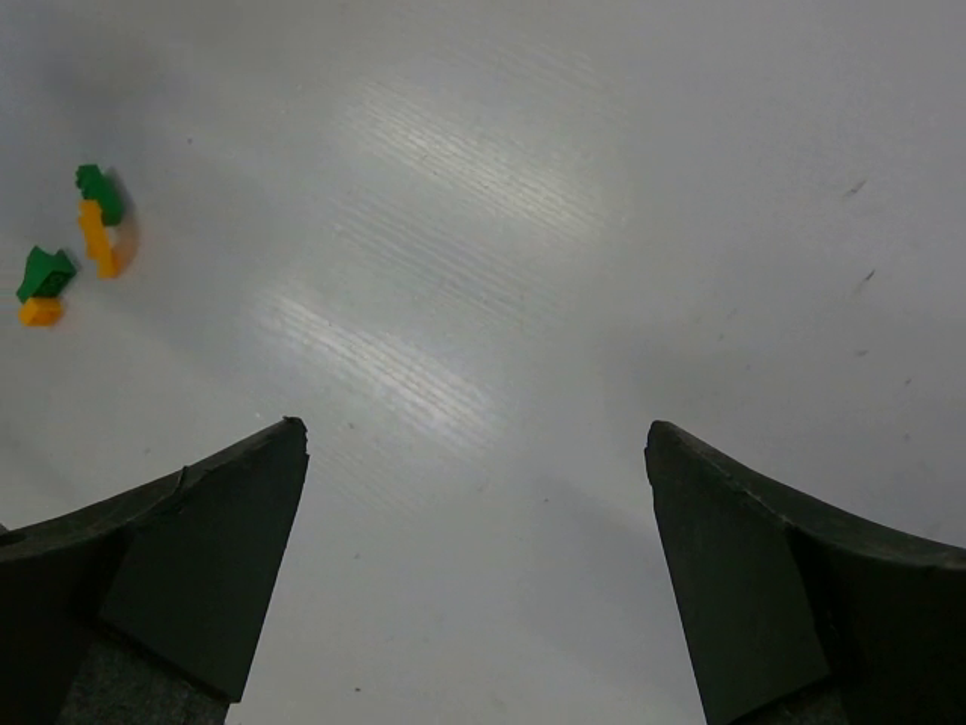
Along the approach axis only, how far from the fingertips to the green lego at x=49, y=272?
around 17.6 centimeters
Is the orange-yellow lego at x=41, y=310 less than 50 centimeters from where the fingers end?
yes
How far left/right must the TCP travel to sit in line with the green lego at x=49, y=272?
25.8 centimeters to the left
